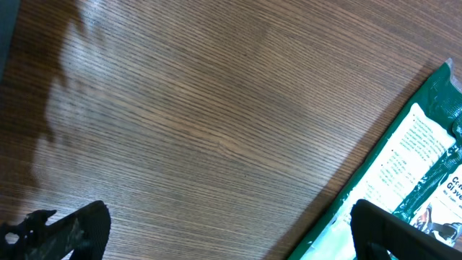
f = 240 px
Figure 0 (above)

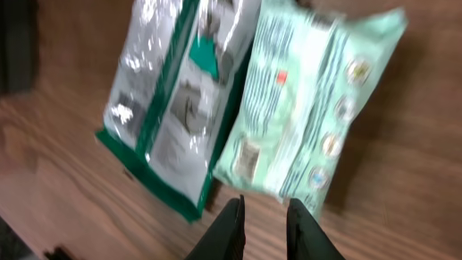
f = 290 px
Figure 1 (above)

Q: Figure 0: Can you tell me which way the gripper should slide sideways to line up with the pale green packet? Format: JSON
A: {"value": "right"}
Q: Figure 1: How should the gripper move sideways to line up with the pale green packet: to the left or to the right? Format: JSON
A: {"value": "right"}
